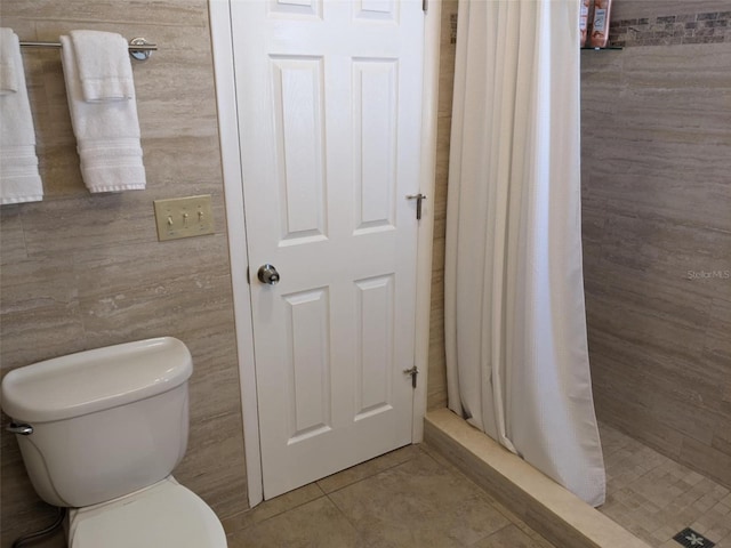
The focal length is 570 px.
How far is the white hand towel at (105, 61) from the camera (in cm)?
133.4
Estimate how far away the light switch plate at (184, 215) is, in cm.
164.0
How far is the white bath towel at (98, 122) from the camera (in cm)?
139.1
